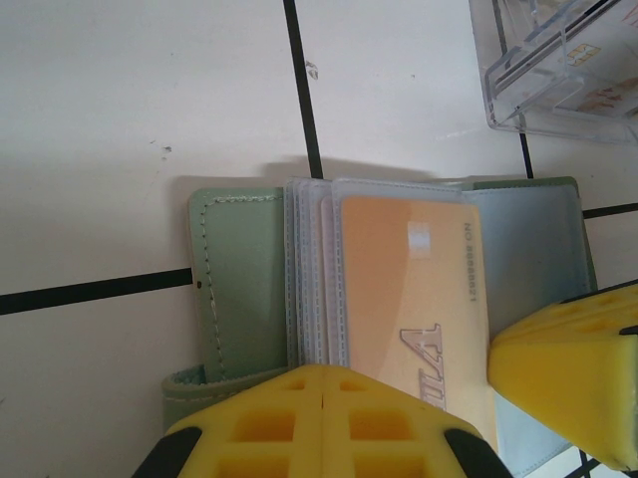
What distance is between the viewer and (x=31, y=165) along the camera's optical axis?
0.08 metres

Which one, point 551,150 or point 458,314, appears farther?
point 551,150

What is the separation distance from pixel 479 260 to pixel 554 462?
0.09m

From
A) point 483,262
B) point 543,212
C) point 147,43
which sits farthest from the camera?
point 543,212

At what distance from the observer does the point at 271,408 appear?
72 mm

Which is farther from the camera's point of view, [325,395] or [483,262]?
[483,262]

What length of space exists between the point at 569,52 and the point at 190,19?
0.401 feet

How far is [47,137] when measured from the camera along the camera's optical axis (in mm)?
86

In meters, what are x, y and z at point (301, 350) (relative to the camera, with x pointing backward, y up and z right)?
(-0.096, -0.027, -0.004)

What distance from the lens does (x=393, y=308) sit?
10.5 centimetres

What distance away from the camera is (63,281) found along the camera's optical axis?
8.4 centimetres

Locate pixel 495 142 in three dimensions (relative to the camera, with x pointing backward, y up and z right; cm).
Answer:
(-15.4, 3.9, 7.0)

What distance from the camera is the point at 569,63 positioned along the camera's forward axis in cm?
13.7

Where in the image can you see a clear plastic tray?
(559, 80)

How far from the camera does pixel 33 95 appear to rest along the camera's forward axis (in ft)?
0.28

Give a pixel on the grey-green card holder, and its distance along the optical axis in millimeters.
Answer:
[239,269], 97 millimeters

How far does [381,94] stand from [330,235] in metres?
0.06

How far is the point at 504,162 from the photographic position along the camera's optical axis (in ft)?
0.51

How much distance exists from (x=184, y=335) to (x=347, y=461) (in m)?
0.05
